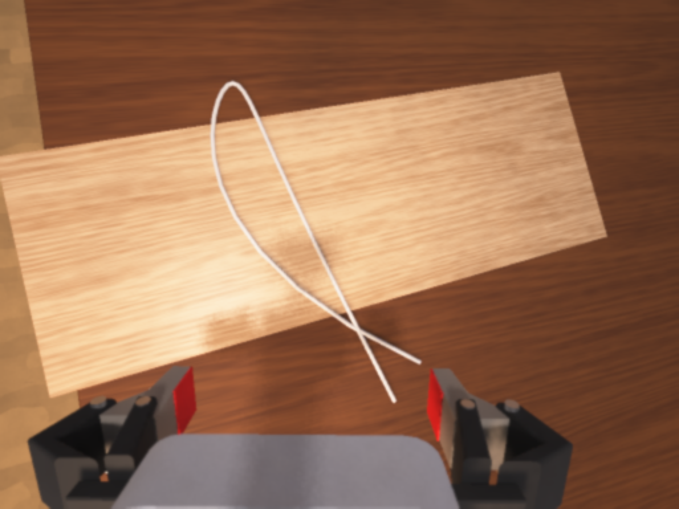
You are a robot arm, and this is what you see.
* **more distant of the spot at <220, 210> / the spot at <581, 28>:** The spot at <581, 28>.
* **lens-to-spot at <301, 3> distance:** 365 mm.
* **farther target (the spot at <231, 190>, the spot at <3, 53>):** The spot at <3, 53>.
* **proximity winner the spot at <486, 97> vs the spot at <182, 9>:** The spot at <182, 9>.
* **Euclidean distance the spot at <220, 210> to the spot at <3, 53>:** 1043 mm.
